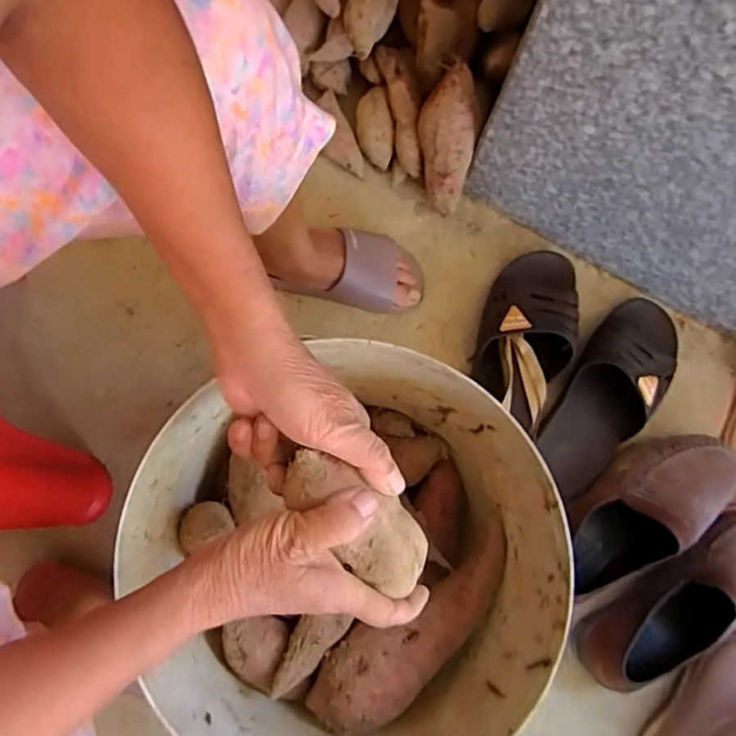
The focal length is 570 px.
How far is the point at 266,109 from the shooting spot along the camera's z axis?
37.0 centimetres

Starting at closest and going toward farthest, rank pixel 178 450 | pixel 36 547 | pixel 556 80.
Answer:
pixel 178 450, pixel 556 80, pixel 36 547

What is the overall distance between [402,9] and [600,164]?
1.080ft

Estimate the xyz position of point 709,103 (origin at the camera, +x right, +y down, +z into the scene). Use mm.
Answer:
(276, -216, 503)

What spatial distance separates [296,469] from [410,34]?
25.32 inches

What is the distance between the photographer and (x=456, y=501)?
57.8 centimetres

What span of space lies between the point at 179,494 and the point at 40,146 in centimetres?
29.2

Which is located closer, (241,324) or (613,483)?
(241,324)

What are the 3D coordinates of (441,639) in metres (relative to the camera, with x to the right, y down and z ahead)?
(0.058, 0.222, 0.470)

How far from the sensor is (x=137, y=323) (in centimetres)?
72.2

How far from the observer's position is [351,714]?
0.43m

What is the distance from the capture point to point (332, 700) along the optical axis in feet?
1.45

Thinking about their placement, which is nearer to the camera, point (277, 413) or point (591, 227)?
point (277, 413)

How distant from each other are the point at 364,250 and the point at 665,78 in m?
0.33

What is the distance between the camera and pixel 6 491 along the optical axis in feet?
1.69

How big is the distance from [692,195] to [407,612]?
49.8cm

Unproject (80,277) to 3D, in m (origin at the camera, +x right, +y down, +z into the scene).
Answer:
(-0.383, -0.120, 0.725)

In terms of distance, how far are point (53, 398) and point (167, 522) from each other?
0.33 meters

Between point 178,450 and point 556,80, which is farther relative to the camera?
point 556,80

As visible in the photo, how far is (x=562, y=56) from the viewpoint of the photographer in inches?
21.01

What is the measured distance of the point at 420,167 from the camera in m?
0.74

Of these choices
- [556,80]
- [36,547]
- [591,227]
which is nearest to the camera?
[556,80]

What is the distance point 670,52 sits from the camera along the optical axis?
481 mm
